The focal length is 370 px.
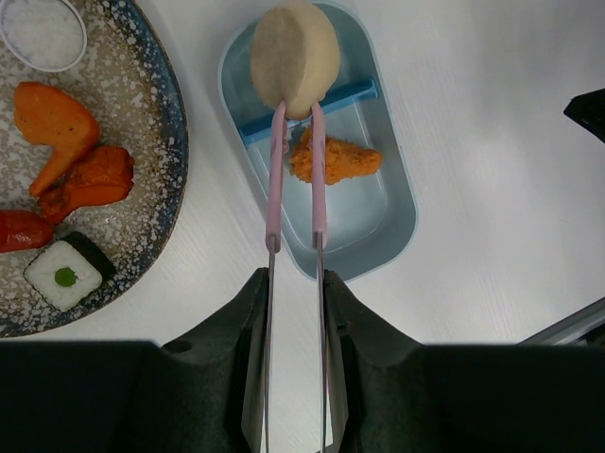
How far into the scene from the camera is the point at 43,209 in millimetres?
237

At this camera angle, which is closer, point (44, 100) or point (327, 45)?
point (327, 45)

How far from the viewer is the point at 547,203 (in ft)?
1.15

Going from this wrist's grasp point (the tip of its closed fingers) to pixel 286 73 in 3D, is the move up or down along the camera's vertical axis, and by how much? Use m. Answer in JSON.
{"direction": "up", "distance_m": 0.089}

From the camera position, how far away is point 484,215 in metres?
0.34

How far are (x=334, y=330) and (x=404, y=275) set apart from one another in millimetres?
269

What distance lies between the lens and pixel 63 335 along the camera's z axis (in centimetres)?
29.0

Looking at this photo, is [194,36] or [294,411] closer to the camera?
[194,36]

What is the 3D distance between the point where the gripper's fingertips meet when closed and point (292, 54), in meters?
0.10

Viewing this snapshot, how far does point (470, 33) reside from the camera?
280 millimetres

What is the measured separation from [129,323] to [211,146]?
0.522ft

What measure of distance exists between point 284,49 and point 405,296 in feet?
0.84

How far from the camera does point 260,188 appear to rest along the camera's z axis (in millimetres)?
284

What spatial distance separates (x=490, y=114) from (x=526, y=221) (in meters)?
0.12

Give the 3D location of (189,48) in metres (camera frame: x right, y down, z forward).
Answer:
(-0.076, -0.120, 0.242)

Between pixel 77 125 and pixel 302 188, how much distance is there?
0.511 feet

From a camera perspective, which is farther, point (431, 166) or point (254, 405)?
point (431, 166)

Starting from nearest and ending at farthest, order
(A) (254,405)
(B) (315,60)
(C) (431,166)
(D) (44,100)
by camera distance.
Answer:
1. (A) (254,405)
2. (B) (315,60)
3. (D) (44,100)
4. (C) (431,166)

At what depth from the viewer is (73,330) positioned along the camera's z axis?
29.0cm

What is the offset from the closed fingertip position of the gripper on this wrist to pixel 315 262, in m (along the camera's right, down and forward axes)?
(0.011, 0.007, 0.151)

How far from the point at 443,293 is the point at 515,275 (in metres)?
0.08

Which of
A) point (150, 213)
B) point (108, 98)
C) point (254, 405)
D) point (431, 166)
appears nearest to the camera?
point (254, 405)

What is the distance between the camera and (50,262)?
0.24m

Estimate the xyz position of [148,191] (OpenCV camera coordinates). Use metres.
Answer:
(-0.110, -0.028, 0.260)

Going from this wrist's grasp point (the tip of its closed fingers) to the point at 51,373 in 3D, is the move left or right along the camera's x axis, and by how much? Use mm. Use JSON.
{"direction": "left", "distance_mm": 21}

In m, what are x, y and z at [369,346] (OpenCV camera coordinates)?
(0.013, 0.023, 0.073)

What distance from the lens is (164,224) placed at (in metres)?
0.26
